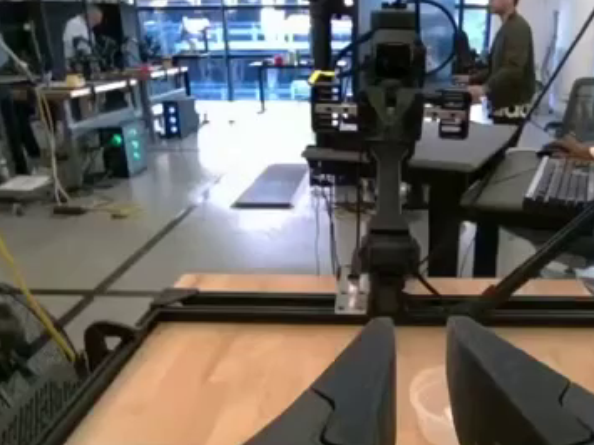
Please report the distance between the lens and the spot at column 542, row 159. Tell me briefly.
About 145cm.
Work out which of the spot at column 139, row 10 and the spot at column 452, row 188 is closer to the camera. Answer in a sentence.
The spot at column 452, row 188 is in front.
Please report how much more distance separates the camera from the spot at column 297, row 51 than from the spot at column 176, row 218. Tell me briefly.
108cm more distance.
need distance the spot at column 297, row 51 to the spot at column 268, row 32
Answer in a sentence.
That's roughly 32cm.
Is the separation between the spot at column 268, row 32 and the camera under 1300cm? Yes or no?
yes
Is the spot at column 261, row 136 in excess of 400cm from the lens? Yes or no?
yes
